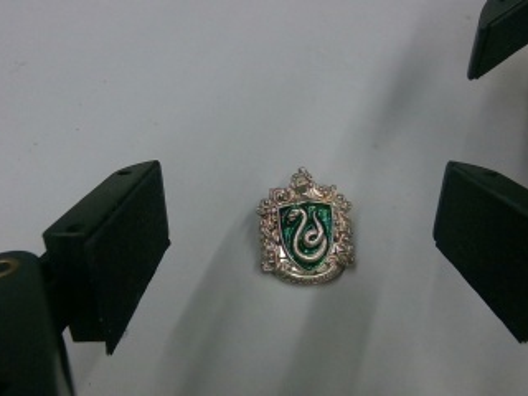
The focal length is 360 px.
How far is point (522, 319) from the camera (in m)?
0.07
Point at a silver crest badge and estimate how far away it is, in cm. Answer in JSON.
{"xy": [302, 210], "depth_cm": 12.5}
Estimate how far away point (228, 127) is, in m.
0.16
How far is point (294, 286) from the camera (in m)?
0.12
